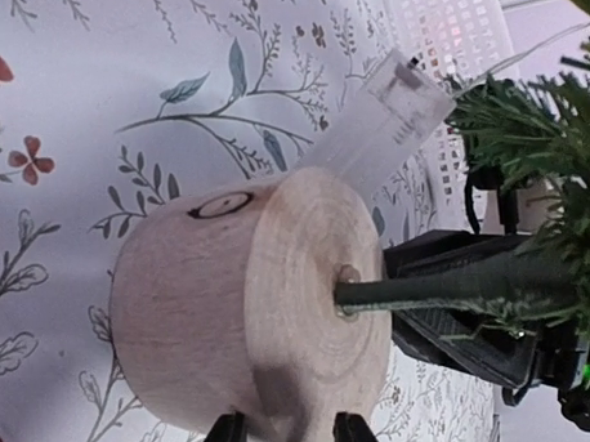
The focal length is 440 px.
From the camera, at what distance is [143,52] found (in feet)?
0.436

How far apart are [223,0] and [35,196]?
12.2cm

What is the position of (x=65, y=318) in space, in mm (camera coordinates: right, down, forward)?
(-59, 25, 100)

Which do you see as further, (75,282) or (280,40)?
(280,40)

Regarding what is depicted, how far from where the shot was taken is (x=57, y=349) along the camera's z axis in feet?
0.318

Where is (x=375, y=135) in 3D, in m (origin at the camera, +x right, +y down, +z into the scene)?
(0.029, -0.031, 0.155)

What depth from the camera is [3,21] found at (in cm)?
9.0

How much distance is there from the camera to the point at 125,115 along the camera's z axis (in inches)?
4.92

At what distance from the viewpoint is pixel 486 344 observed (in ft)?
0.537

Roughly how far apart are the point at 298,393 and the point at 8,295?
0.073 metres

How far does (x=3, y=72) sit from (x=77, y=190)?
38 mm

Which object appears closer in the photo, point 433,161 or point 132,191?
point 132,191

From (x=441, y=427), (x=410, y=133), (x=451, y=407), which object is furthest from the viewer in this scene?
(x=451, y=407)

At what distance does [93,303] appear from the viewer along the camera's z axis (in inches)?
4.26

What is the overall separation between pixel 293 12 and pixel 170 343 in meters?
0.192

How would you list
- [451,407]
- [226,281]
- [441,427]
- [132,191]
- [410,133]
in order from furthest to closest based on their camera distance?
1. [451,407]
2. [441,427]
3. [410,133]
4. [132,191]
5. [226,281]

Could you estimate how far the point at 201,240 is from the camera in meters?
0.103

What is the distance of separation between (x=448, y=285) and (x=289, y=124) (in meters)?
0.126

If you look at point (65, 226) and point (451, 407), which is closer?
point (65, 226)

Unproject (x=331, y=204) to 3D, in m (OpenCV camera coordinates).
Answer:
(0.010, -0.005, 0.124)

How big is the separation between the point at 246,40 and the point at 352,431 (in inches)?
6.40

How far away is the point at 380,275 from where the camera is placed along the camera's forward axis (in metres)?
0.148

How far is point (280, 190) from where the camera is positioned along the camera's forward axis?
10.5 centimetres
